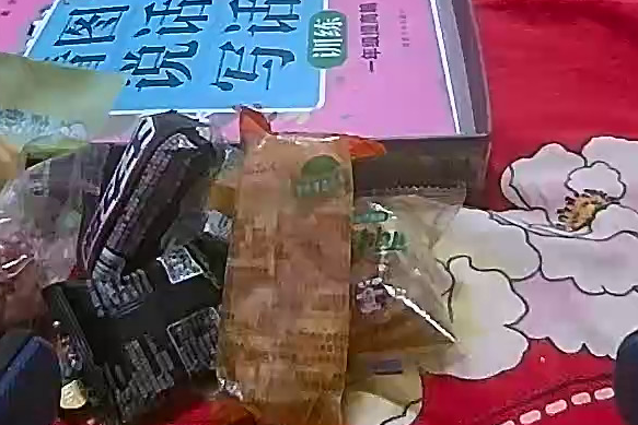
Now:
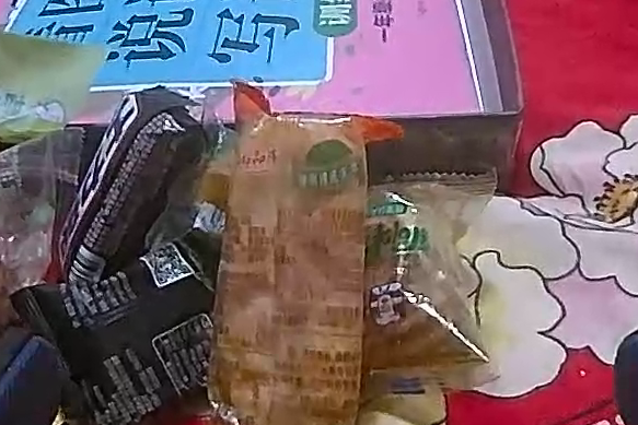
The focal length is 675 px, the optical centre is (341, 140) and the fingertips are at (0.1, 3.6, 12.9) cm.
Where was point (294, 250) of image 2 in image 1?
[291, 248]
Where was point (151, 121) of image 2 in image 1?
[167, 140]
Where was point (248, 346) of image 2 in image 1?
[251, 329]
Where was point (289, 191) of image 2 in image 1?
[288, 200]
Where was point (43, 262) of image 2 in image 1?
[69, 262]
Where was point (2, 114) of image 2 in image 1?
[29, 133]
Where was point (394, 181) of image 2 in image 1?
[377, 194]
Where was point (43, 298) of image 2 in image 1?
[70, 292]
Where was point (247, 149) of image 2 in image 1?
[251, 162]
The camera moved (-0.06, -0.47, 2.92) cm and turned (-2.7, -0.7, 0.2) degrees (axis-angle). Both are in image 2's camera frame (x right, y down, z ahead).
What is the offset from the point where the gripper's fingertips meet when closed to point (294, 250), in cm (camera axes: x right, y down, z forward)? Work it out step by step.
Same point in image 1: (291, 248)
Lens distortion: small
With the camera's turn undone = (291, 248) rotated by (2.7, 0.7, -0.2) degrees = (300, 216)
Parallax in y = 216 - 250 = -34 px
Pixels from centre = 216 - 140 = 76 px
Depth = (focal length × move down - pixels from centre × move ahead) / parallax = (675 × (-0.47) - 76 × 2.92) / (-34) = (-317.25 - 221.92) / (-34) = -539.17 / (-34) = 15.9 cm
Right of the camera = (x - centre x) × depth / focal length = (294 - 341) × 15.9 / 675 = -1.1 cm
Down from the camera = (y - centre y) × depth / focal length = (250 - 140) × 15.9 / 675 = 2.6 cm
Offset = (right, down, depth) - fingertips = (-1.1, 2.6, 15.9) - (0.1, 3.6, 12.9) = (-1.2, -1.0, 3.0) cm
Between the fingers? no
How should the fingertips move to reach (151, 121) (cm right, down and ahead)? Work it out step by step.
Same point in image 1: (167, 140)
Lens distortion: small
With the camera's turn undone = (167, 140) rotated by (2.7, 0.7, -0.2) degrees = (176, 109)
Parallax in x = 176 - 151 = 25 px
Pixels from centre = 176 - 341 = -165 px
Depth = (focal length × move right - pixels from centre × move ahead) / parallax = (675 × (-0.06) - (-165) × 2.92) / 25 = (-40.5 - (-481.8)) / 25 = 441.3 / 25 = 17.7 cm
Right of the camera = (x - centre x) × depth / focal length = (151 - 341) × 17.7 / 675 = -5.0 cm
Down from the camera = (y - centre y) × depth / focal length = (121 - 140) × 17.7 / 675 = -0.5 cm
Offset = (right, down, depth) - fingertips = (-5.0, -0.5, 17.7) - (0.1, 3.6, 12.9) = (-5.1, -4.1, 4.8) cm
Between the fingers? no
